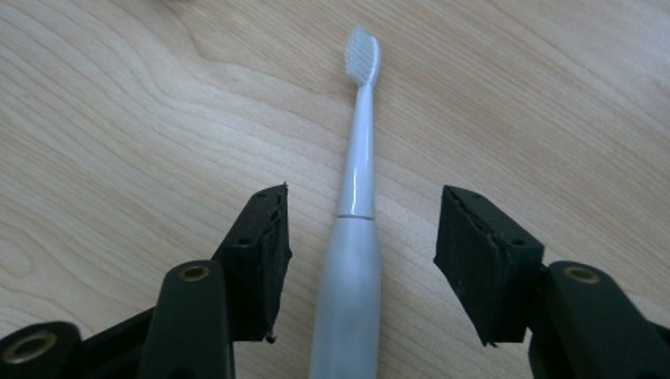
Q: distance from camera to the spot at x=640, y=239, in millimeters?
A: Approx. 151 mm
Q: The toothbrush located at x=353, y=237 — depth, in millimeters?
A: Approx. 132 mm
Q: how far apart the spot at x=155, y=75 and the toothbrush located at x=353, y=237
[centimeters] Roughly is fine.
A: Approx. 12 cm
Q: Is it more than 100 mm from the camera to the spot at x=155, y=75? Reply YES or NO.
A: YES
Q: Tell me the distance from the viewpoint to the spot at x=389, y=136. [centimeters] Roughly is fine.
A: Approx. 16 cm
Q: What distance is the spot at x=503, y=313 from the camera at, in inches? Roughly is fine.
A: Approx. 3 in
